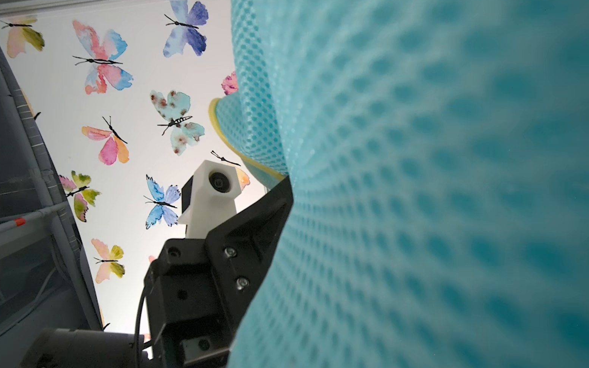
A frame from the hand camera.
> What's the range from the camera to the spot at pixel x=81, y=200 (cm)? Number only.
69.0
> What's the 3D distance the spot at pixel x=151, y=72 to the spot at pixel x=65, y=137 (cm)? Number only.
26.9
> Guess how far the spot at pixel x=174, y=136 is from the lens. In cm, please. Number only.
64.9
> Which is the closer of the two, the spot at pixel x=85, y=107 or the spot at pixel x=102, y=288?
spot at pixel x=85, y=107
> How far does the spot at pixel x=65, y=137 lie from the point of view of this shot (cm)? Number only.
64.2
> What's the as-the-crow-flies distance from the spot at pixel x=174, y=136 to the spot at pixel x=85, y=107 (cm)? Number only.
20.8
